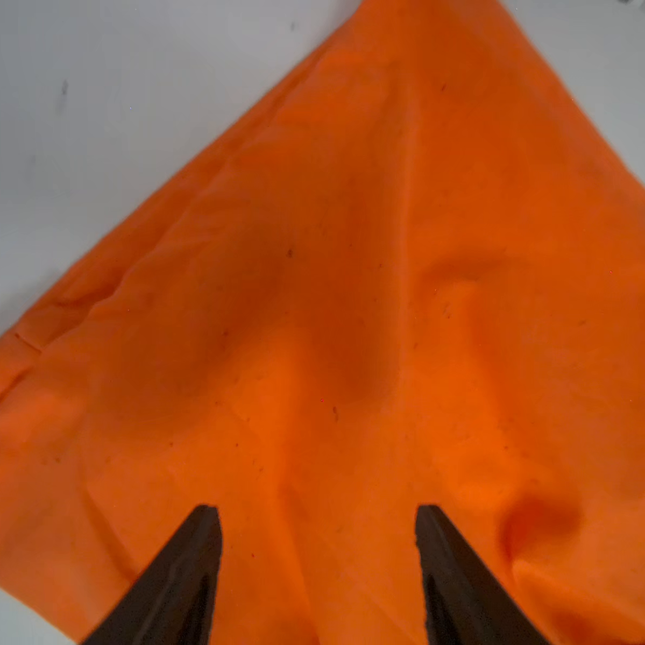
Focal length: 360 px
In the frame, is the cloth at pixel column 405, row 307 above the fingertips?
Yes.
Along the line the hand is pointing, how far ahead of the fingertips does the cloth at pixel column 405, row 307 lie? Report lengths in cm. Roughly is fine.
About 9 centimetres.
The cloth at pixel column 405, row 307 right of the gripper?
Yes.
